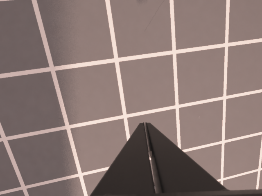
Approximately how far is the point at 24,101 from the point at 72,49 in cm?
6.6

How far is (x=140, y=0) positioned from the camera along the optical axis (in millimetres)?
144

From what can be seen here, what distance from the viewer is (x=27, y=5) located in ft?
0.43

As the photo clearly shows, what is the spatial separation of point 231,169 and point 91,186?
182 mm

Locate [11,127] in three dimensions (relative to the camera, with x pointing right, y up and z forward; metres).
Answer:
(-0.112, -0.028, 0.154)

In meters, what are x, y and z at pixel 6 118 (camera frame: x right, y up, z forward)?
(-0.114, -0.019, 0.151)

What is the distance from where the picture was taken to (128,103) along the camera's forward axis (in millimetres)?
166

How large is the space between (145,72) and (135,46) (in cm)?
2.8

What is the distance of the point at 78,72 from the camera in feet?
0.49

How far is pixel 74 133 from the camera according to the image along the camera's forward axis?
165 millimetres

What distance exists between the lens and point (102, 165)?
7.10 inches

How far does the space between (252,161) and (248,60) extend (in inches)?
5.48

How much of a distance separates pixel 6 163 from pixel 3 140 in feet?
0.08

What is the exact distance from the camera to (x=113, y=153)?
179 millimetres

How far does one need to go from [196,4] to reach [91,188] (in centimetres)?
22.2

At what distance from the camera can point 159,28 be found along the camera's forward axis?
153 mm

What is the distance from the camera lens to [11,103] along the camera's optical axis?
14.8cm

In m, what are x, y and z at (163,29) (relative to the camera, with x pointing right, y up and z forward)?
(0.031, 0.065, 0.153)
